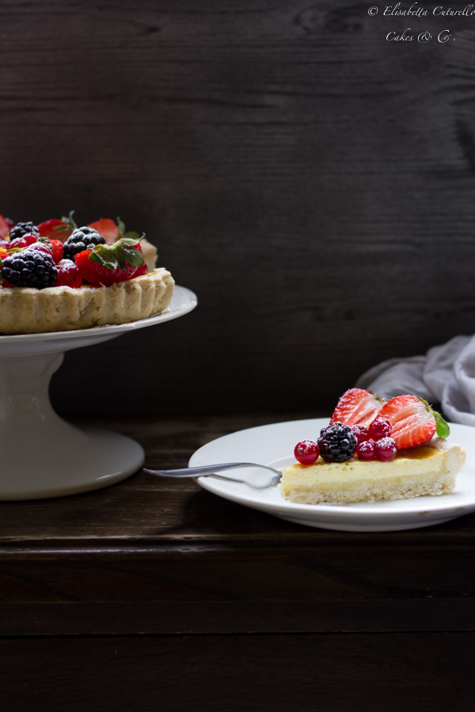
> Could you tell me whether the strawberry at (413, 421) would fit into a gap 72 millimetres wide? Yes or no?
Yes.
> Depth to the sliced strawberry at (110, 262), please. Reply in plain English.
Along the camera's viewing axis, the sliced strawberry at (110, 262) is 521 millimetres out.
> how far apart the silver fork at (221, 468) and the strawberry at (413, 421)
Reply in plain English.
The straight-line distance between the silver fork at (221, 468) and the strawberry at (413, 421) is 116 millimetres.
